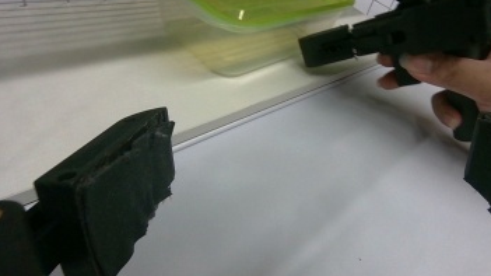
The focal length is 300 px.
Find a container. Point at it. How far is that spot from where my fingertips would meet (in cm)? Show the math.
Where the fingertips would meet: pixel (316, 131), depth ~ 11.4 cm
Container: pixel (232, 23), depth ~ 18.3 cm
Ahead = object depth - fingertip depth = 18.3 - 11.4 = 6.9 cm
Right of the fingertips ~ -4.5 cm
Down from the fingertips ~ -6.0 cm
Straight-line distance = sqrt(ahead**2 + right**2 + down**2) = sqrt(6.9**2 + (-4.5)**2 + (-6.0)**2) = 10.2 cm
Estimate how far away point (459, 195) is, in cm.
21.6
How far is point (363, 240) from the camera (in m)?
0.168
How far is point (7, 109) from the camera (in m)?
0.148
